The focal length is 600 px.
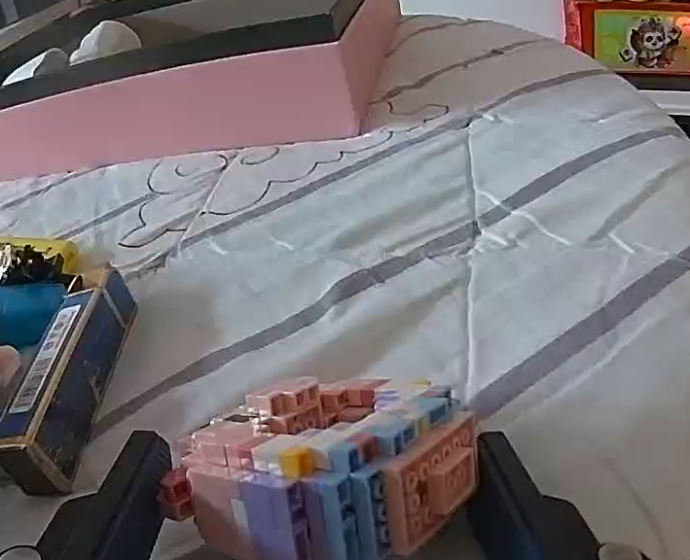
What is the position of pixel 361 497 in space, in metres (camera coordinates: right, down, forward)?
(0.003, 0.032, 0.086)

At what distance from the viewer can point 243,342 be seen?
166mm

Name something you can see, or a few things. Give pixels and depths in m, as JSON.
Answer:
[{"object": "table", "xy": [569, 212], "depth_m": 0.189}, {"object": "pink box", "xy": [168, 105], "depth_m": 0.279}, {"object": "pastel brick block", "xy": [336, 484], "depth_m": 0.084}]

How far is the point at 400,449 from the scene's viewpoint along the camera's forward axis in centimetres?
9.3

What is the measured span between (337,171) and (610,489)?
0.169m

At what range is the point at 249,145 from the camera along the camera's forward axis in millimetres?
286

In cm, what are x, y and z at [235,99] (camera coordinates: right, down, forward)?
(-5.1, -8.6, 27.2)

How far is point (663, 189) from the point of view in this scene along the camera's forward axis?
0.632 feet

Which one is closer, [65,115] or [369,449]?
[369,449]

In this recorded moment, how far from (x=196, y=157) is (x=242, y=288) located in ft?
0.411

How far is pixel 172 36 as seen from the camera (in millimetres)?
486

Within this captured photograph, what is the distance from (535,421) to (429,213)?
0.095 meters

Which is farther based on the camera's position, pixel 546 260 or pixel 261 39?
pixel 261 39

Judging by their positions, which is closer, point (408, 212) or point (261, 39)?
point (408, 212)

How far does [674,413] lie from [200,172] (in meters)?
0.218

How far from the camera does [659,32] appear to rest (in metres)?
1.009

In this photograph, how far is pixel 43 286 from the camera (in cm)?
19.3

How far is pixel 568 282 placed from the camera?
16.2 centimetres
